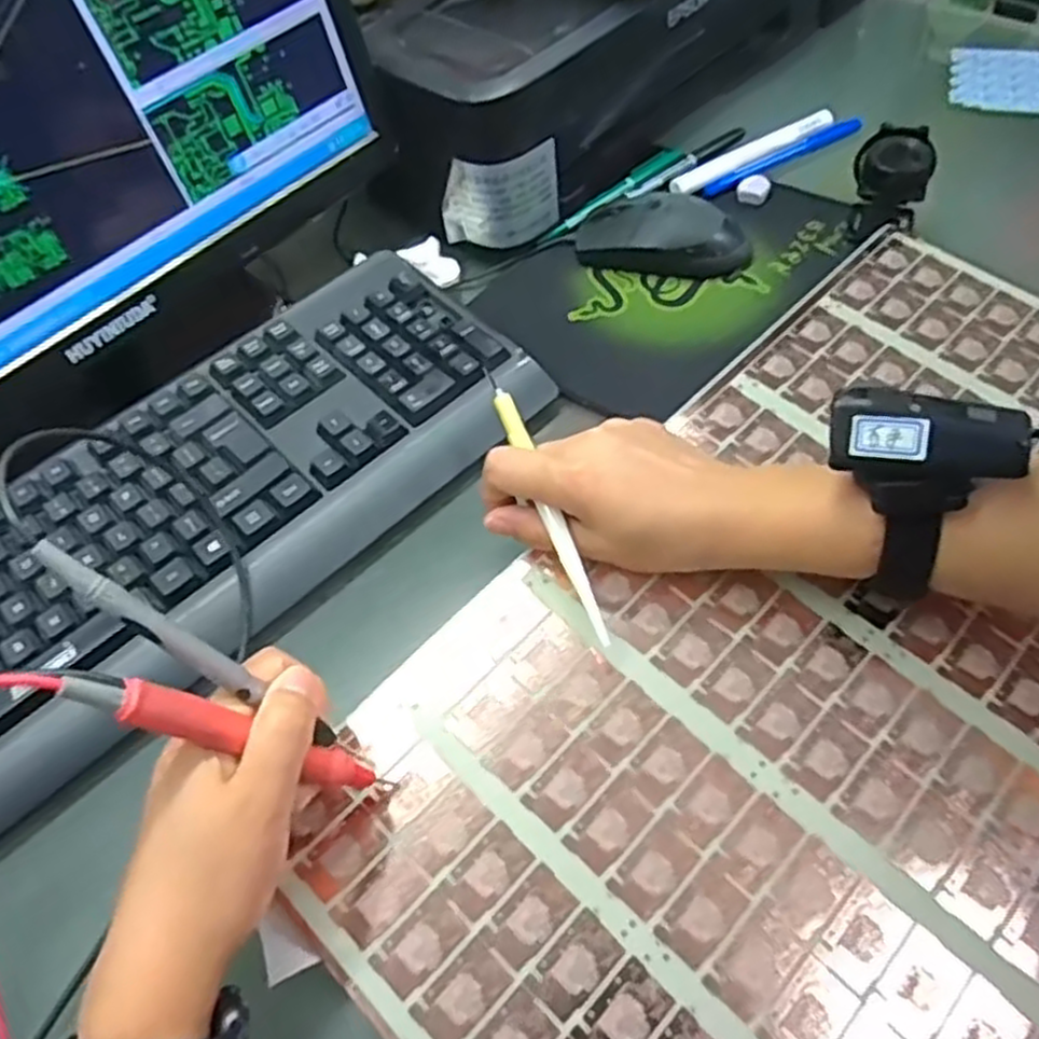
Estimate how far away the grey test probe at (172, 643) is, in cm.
30.2
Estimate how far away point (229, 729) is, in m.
0.30
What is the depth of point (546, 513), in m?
0.39
